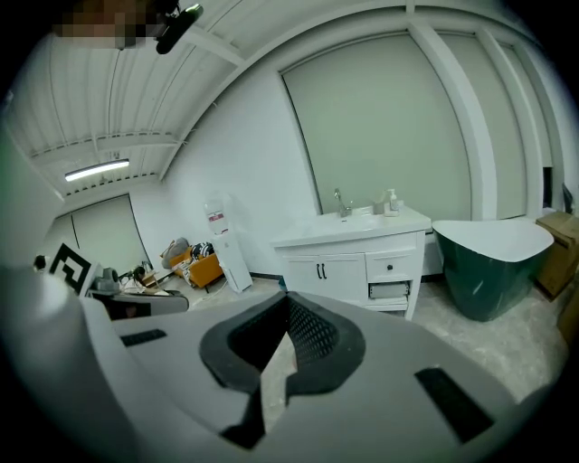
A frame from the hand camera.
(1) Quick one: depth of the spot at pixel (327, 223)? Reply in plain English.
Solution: In camera coordinates, the spot at pixel (327, 223) has a depth of 1.12 metres.
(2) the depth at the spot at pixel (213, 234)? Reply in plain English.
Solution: The distance from the camera to the spot at pixel (213, 234) is 1.76 metres.
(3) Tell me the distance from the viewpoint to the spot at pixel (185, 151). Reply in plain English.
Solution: The range from the camera to the spot at pixel (185, 151) is 2.09 metres.
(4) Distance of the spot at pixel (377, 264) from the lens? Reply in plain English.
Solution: Measured from the camera, the spot at pixel (377, 264) is 0.71 metres away.
